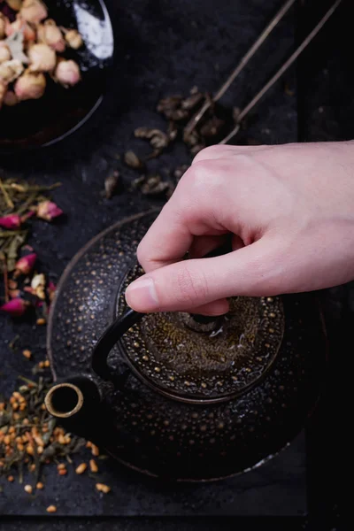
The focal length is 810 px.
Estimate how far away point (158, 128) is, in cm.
57.7
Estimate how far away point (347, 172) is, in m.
0.372
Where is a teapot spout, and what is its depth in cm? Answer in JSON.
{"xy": [73, 401], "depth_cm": 38.1}
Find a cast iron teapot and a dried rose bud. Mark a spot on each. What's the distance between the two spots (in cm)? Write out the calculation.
Cast iron teapot: pixel (178, 370), depth ≈ 39.7 cm
Dried rose bud: pixel (51, 35), depth ≈ 52.6 cm
Difference across the image ≈ 21.8 cm
Depth difference = 52.6 - 39.7 = 12.9 cm
Straight-line distance = √(difference across the image² + depth difference²) = √(21.8² + 12.9²) = 25.3 cm
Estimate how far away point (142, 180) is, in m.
0.563
